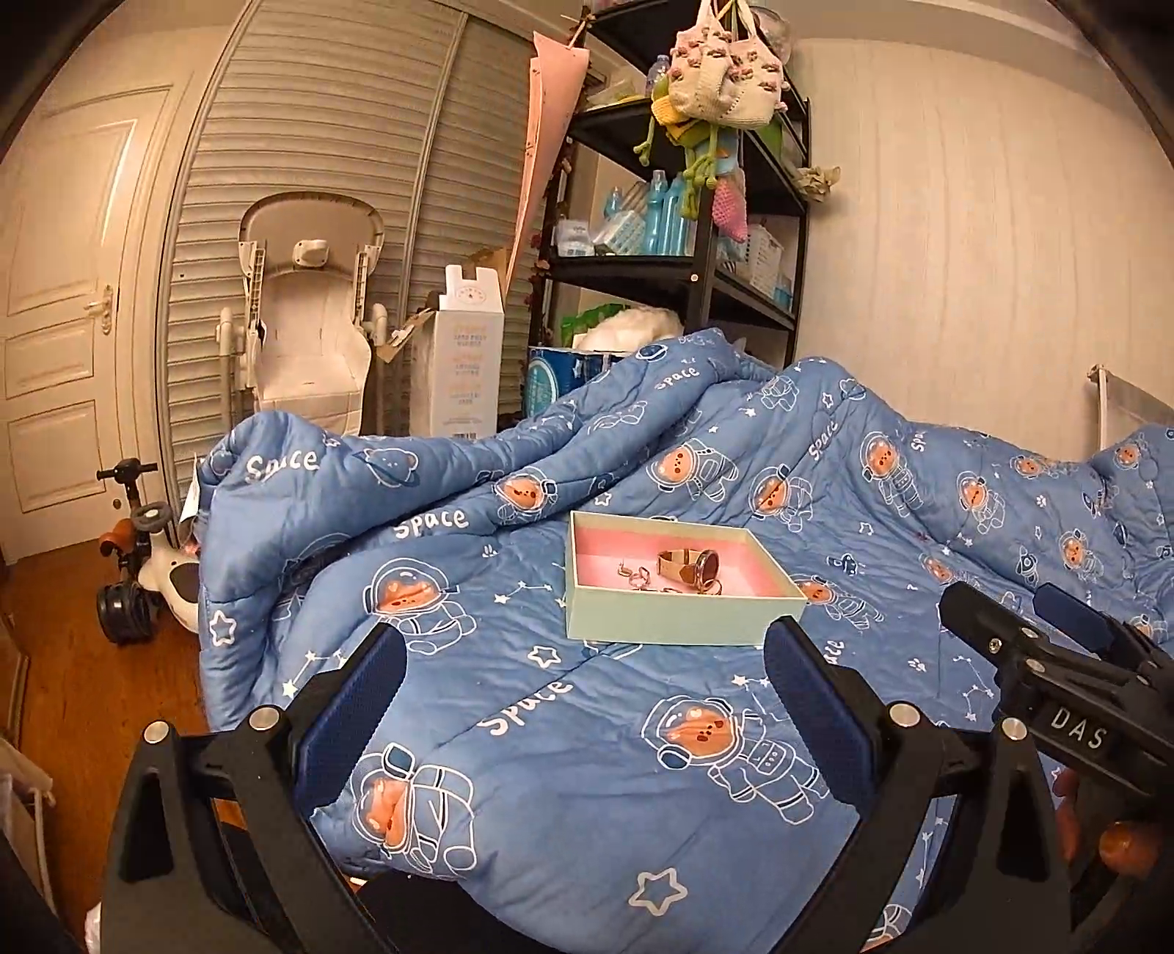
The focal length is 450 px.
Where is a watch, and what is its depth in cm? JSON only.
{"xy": [695, 568], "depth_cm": 42.0}
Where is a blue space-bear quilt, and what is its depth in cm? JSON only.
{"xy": [613, 796], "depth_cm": 19.5}
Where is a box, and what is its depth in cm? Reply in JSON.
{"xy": [605, 610], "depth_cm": 32.8}
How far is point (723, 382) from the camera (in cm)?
67.3
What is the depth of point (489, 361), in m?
0.71
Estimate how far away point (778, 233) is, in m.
1.33
